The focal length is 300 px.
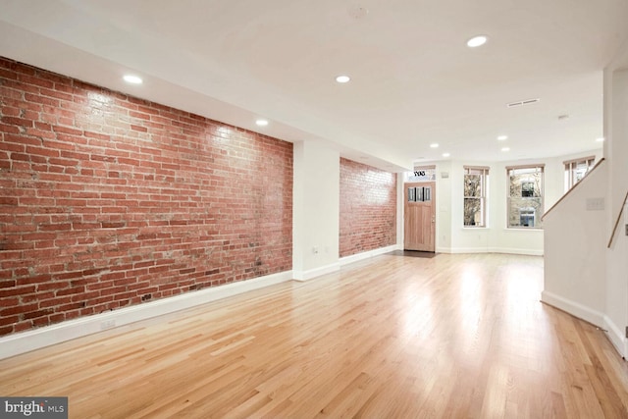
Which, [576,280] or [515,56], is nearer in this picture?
[515,56]

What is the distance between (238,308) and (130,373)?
1.52 meters

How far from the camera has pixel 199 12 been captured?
2305mm

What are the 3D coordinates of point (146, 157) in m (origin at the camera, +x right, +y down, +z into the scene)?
(-1.86, -0.58, 3.31)

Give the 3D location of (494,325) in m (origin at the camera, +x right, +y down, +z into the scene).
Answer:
(1.90, 1.22, 3.13)

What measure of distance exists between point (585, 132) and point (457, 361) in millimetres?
5744

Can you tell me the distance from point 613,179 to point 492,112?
2014 mm

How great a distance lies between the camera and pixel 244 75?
3363 mm

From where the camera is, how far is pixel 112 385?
2.03m

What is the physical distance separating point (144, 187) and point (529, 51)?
4108mm

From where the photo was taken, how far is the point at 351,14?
2.27 metres

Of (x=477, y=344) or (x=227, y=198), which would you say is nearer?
(x=477, y=344)

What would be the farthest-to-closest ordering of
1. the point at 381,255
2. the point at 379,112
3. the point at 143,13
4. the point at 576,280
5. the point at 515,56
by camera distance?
the point at 381,255, the point at 379,112, the point at 576,280, the point at 515,56, the point at 143,13

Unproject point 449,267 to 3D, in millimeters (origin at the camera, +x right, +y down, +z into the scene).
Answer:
(2942, 1253, 6422)

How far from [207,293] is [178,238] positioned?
0.83 metres

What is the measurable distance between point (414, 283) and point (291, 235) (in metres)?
2.23

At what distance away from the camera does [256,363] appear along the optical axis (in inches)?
91.6

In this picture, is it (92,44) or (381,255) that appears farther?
(381,255)

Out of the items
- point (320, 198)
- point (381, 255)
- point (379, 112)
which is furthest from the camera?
point (381, 255)

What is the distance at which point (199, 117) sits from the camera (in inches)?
150

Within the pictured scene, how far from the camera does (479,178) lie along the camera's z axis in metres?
8.81

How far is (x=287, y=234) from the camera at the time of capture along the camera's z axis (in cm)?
516

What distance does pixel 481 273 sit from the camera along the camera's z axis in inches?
230
